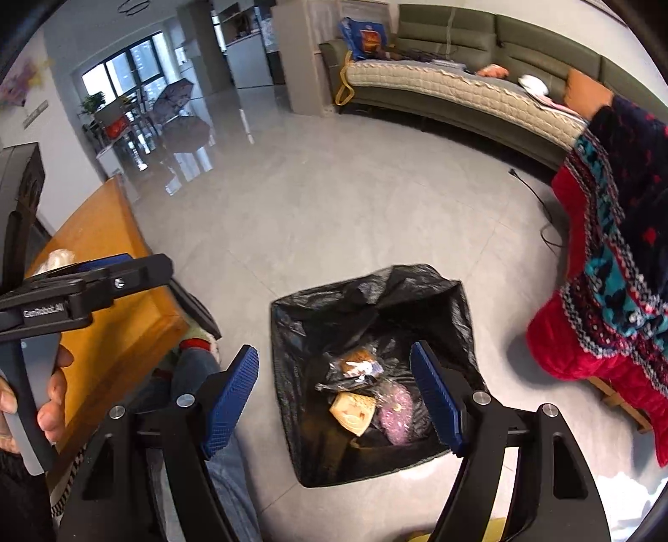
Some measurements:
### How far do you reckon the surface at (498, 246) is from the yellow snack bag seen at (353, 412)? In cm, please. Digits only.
70.7

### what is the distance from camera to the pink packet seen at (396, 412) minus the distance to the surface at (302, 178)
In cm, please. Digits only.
-66.3

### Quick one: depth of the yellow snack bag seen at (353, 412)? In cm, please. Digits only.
47.5

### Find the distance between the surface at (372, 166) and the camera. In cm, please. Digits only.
112.4

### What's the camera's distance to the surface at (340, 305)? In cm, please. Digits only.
47.8

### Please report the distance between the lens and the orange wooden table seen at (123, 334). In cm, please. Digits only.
20.1

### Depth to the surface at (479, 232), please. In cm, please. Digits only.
81.0

